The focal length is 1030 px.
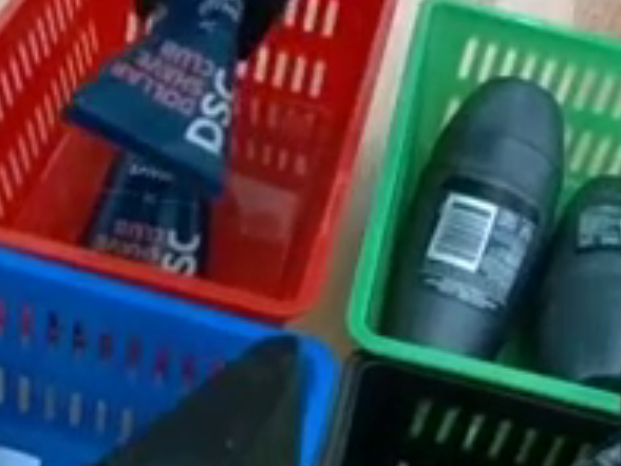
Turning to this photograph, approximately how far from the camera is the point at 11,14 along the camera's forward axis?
0.309 metres

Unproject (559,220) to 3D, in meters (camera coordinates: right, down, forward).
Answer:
(0.084, -0.004, 0.340)

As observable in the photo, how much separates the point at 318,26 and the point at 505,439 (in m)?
0.171

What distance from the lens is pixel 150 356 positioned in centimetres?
25.8

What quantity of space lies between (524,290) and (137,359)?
121mm

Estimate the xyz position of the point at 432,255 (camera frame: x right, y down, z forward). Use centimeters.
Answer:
(3.7, 0.6, 30.6)

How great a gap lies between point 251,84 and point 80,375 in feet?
0.494

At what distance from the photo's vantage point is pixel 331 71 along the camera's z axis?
370 mm

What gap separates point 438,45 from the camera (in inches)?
13.70

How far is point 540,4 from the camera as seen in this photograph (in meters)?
0.455

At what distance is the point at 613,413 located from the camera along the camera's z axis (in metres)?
0.246

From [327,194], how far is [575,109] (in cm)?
12.0

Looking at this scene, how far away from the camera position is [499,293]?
0.303 m

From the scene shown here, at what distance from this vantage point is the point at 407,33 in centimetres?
42.7

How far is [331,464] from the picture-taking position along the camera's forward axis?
0.231 meters

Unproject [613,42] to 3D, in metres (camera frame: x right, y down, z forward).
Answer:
(0.104, -0.065, 0.345)
